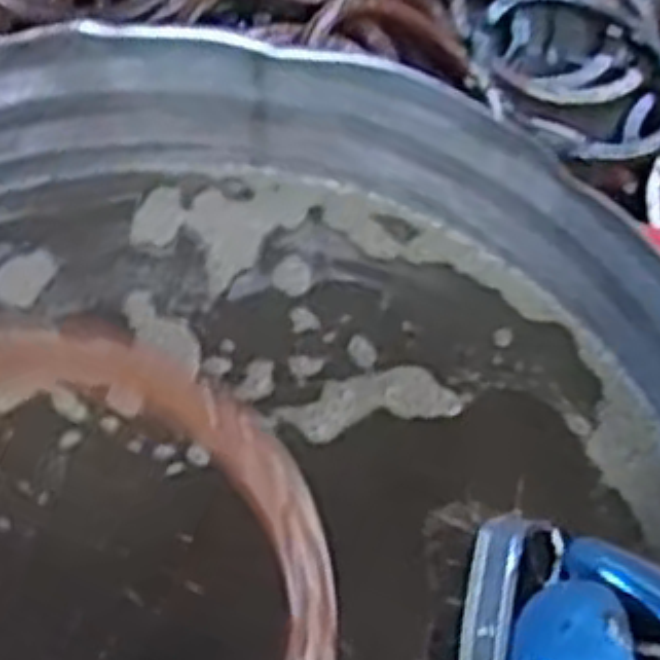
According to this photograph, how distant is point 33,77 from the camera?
0.69m

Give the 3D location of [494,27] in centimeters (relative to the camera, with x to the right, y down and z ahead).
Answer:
(13.7, -25.1, 118.3)

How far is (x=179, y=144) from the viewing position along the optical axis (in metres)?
0.74

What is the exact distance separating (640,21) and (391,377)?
634mm

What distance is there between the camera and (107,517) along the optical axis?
62.6 centimetres

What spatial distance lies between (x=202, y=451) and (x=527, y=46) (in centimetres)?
69.1

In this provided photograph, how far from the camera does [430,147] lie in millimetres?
690

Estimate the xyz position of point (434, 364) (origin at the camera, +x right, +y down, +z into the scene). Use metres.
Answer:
(0.052, 0.018, 0.680)

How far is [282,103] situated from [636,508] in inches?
10.82

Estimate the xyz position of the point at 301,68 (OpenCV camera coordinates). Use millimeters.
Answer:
(-15, -129, 695)

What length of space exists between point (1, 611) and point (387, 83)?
1.040ft

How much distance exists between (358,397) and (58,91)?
0.732ft

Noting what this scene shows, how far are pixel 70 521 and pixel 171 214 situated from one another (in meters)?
0.19

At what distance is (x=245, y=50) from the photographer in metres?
0.69

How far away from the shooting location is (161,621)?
588 millimetres

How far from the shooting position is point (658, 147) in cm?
113.9

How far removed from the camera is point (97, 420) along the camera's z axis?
65.9 centimetres

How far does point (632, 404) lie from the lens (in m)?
0.67
